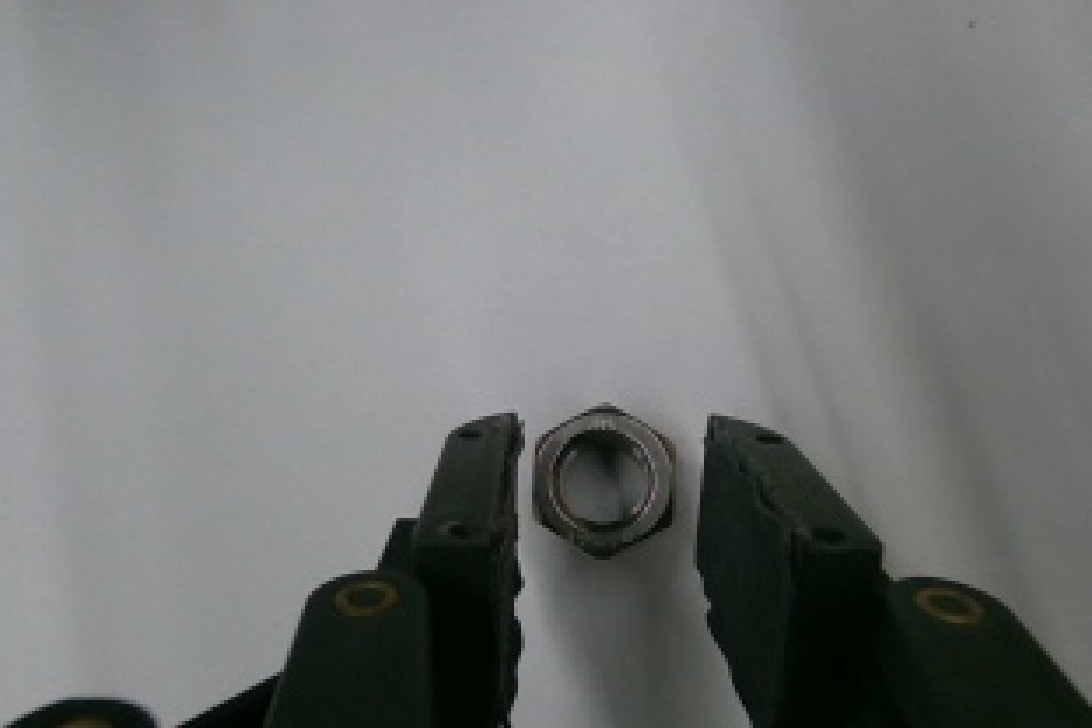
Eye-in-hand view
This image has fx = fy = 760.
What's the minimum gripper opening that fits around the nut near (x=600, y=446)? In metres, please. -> 0.017
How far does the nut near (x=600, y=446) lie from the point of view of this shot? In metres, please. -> 0.124
